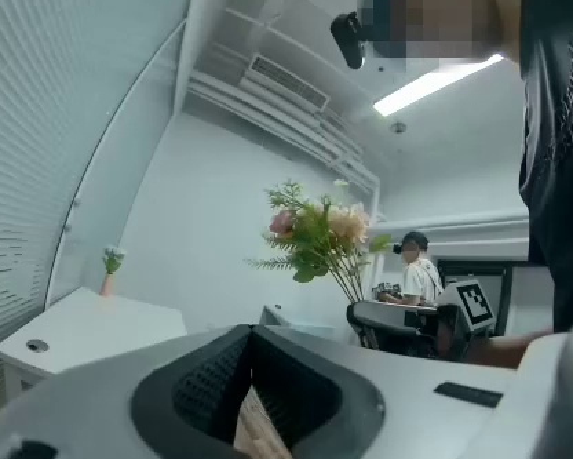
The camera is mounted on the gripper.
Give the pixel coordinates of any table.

(90,321)

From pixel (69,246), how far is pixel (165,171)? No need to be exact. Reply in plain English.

About 5 ft apart.

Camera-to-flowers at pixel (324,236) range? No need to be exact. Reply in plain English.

Looks like 1 ft.

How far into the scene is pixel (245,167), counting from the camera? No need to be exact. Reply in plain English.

Close to 8 ft.

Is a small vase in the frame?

yes

